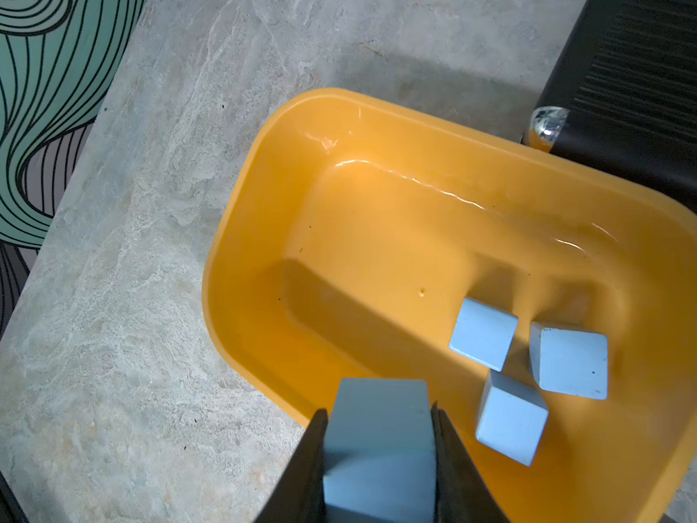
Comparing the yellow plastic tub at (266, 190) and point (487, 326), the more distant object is the yellow plastic tub at (266, 190).
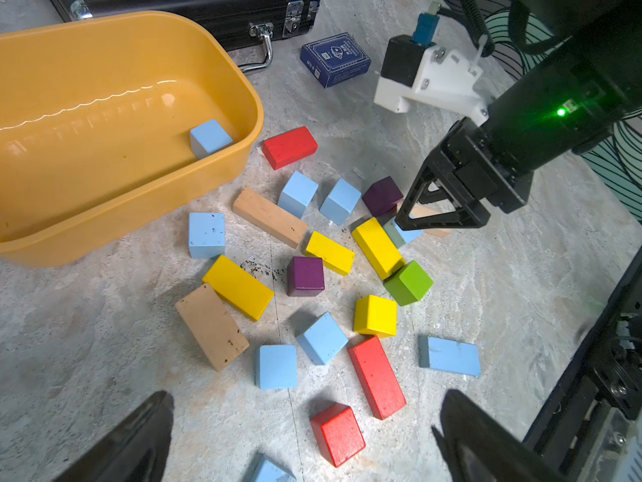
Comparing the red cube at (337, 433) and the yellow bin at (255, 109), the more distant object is the yellow bin.
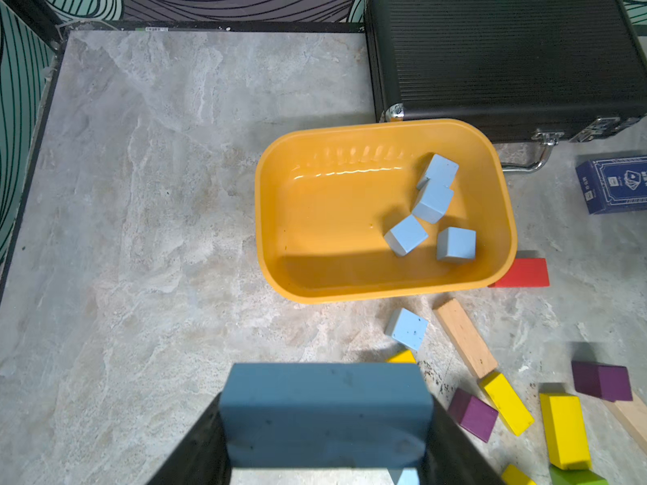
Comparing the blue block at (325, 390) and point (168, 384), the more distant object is point (168, 384).
